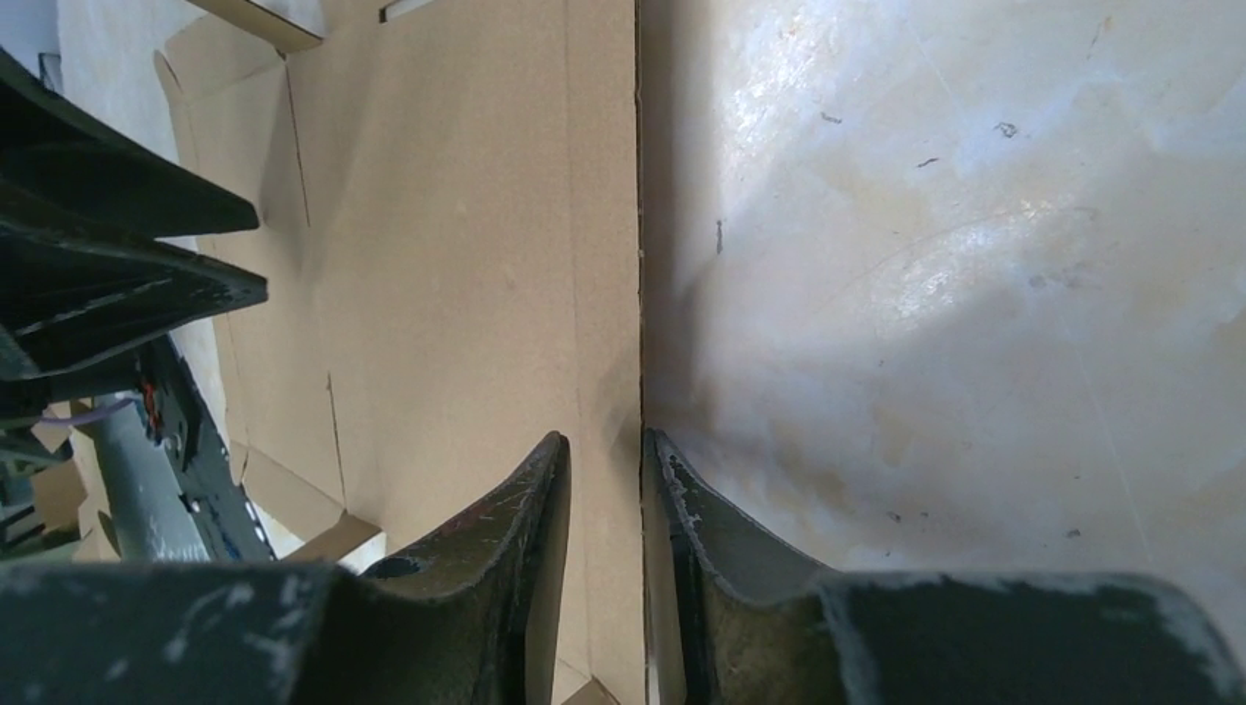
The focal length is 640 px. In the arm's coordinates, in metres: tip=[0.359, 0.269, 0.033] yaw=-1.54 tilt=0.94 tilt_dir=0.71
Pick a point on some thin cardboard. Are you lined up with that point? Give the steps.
Thin cardboard: at (426, 143)
Spot straight below the gripper: (634, 434)
Gap right in the image ≈ -0.085 m
Gap up in the image ≈ 0.076 m
Image right, in the arm's axes = (cos(yaw), sin(yaw)) = (cos(-1.54), sin(-1.54)) = (0.031, -1.000)
Image up, in the arm's axes = (-sin(yaw), cos(yaw)) = (1.000, 0.031)
Move = gap right × image right + gap up × image up = -0.085 × (0.031, -1.000) + 0.076 × (1.000, 0.031) = (0.073, 0.087) m
Target = tip + move = (0.359, 0.269) + (0.073, 0.087) = (0.432, 0.356) m
Distance to move = √(0.073² + 0.087²) = 0.114 m
Lined up (within 0.02 m)? 0.114 ≥ 0.02, so no
